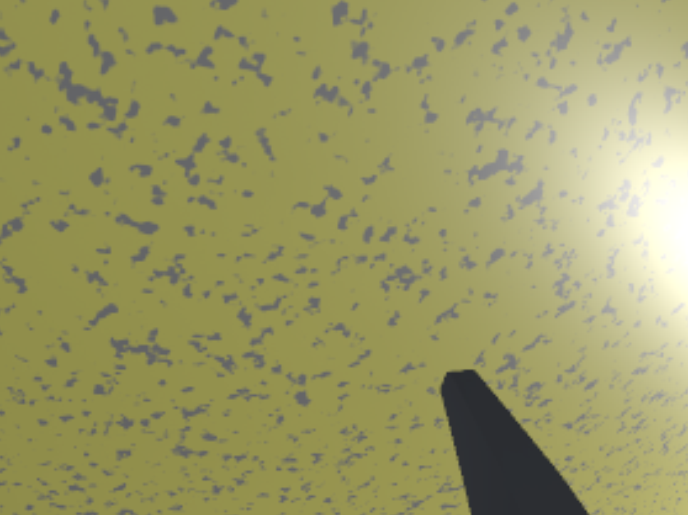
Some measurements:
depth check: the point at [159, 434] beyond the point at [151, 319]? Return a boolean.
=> True
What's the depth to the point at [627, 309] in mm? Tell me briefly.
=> 190 millimeters, roughly.
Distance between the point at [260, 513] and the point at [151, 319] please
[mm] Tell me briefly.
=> Estimated: 99 millimeters.
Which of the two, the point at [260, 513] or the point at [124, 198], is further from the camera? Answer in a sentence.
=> The point at [260, 513], it's more distant.
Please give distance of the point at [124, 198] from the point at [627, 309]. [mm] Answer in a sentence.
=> It's about 151 millimeters.
